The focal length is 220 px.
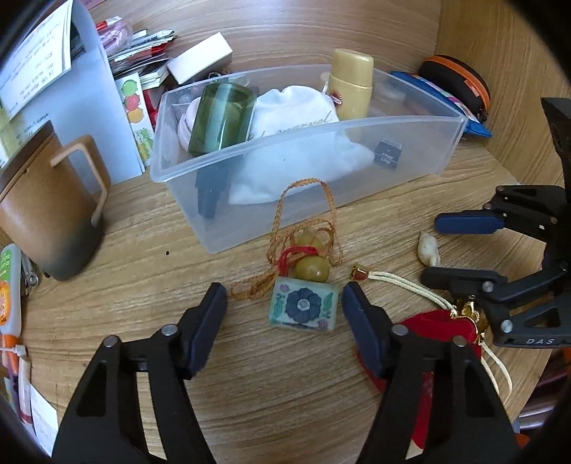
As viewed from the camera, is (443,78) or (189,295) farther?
(443,78)

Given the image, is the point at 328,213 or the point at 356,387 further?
the point at 328,213

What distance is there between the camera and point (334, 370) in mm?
97

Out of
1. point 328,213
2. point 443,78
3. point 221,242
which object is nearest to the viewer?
point 221,242

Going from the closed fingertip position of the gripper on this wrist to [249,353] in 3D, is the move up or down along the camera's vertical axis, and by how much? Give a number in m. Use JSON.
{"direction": "down", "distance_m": 0.030}

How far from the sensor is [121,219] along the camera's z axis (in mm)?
160

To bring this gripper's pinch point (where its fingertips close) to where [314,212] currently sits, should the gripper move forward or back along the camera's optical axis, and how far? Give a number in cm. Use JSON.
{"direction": "forward", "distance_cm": 2.5}

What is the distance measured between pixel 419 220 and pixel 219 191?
0.507 feet

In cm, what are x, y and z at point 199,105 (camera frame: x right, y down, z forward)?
(-5.9, -8.7, 12.5)

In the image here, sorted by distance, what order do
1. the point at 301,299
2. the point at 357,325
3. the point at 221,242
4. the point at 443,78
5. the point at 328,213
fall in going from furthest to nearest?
the point at 443,78
the point at 328,213
the point at 221,242
the point at 301,299
the point at 357,325

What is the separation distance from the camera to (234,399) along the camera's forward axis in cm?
8.7

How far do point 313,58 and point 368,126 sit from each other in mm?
271

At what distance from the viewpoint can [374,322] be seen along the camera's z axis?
77mm

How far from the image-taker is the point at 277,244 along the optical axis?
133 mm

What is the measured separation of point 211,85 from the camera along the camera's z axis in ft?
0.388

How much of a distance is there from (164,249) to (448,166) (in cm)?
31.7

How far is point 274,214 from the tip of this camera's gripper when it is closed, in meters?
0.046

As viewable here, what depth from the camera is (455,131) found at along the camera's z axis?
0.144 metres

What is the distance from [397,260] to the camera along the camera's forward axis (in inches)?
5.40

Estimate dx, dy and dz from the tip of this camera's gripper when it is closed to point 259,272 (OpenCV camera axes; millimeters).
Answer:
(-16, -9, 3)

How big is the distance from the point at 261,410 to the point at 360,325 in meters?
0.068

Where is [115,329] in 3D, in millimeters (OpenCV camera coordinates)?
(-114, 66, 103)

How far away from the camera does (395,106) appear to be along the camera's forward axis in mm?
213

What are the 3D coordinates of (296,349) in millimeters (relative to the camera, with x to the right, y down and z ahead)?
(5, 63, 105)

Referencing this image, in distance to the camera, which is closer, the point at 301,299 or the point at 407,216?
the point at 301,299

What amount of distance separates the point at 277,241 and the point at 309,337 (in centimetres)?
6.0

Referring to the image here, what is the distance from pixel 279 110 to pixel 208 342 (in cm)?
14.8
